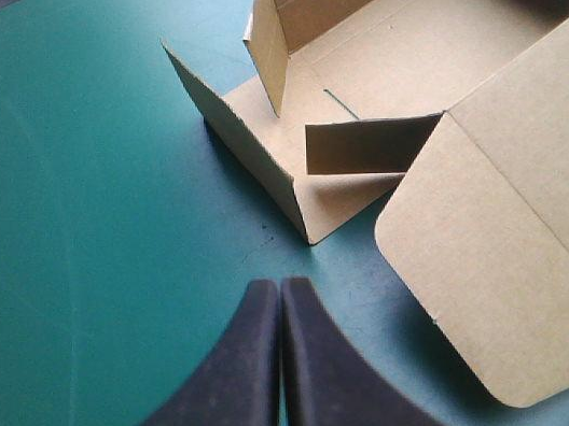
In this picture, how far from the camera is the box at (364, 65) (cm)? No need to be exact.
49 cm or so.
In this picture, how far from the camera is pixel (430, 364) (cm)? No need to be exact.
36 cm or so.
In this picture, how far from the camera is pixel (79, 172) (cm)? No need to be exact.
49 cm or so.
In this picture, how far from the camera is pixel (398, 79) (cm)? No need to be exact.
48 cm or so.
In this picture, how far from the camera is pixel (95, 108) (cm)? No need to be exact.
53 cm or so.
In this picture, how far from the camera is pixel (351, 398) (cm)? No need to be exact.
7 cm or so.
